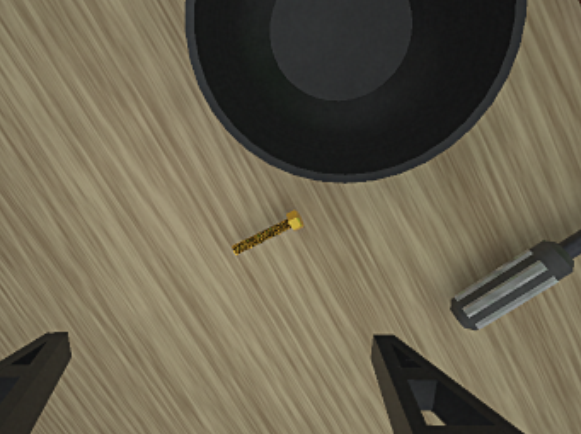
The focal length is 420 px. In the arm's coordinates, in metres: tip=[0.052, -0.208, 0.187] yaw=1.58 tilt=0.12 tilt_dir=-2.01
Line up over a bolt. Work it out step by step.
Bolt: pixel (271, 232)
Where the gripper would land: (262, 210)
Error right in the picture ≈ 0.005 m
Error up in the picture ≈ -0.009 m
Picture right, in the arm's axes = (cos(yaw), sin(yaw)) = (cos(1.58), sin(1.58)) = (-0.009, 1.000)
Picture up, in the arm's axes = (-sin(yaw), cos(yaw)) = (-1.000, -0.009)
Move = error right × picture right + error up × picture up = 0.005 × (-0.009, 1.000) + (-0.009) × (-1.000, -0.009) = (0.009, 0.005) m
New position = tip + move = (0.052, -0.208) + (0.009, 0.005) = (0.061, -0.203) m
Length of the move = √(0.009² + 0.005²) = 0.010 m
Lined up already (within 0.02 m)? 0.010 < 0.02, so yes
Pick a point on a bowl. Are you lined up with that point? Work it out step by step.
Bowl: pixel (356, 4)
Where the gripper would land: (262, 210)
Error right in the picture ≈ 0.037 m
Error up in the picture ≈ 0.087 m
Picture right, in the arm's axes = (cos(yaw), sin(yaw)) = (cos(1.58), sin(1.58)) = (-0.009, 1.000)
Picture up, in the arm's axes = (-sin(yaw), cos(yaw)) = (-1.000, -0.009)
Move = error right × picture right + error up × picture up = 0.037 × (-0.009, 1.000) + 0.087 × (-1.000, -0.009) = (-0.087, 0.036) m
New position = tip + move = (0.052, -0.208) + (-0.087, 0.036) = (-0.035, -0.172) m
Length of the move = √((-0.087)² + 0.036²) = 0.094 m
Lined up (within 0.02 m)? 0.094 ≥ 0.02, so no
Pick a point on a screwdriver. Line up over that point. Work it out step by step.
Screwdriver: pixel (557, 257)
Where the gripper would land: (262, 210)
Error right in the picture ≈ 0.120 m
Error up in the picture ≈ -0.010 m
Picture right, in the arm's axes = (cos(yaw), sin(yaw)) = (cos(1.58), sin(1.58)) = (-0.009, 1.000)
Picture up, in the arm's axes = (-sin(yaw), cos(yaw)) = (-1.000, -0.009)
Move = error right × picture right + error up × picture up = 0.120 × (-0.009, 1.000) + (-0.010) × (-1.000, -0.009) = (0.009, 0.120) m
New position = tip + move = (0.052, -0.208) + (0.009, 0.120) = (0.061, -0.088) m
Length of the move = √(0.009² + 0.120²) = 0.120 m
Lined up already (within 0.02 m)? 0.120 ≥ 0.02, so no
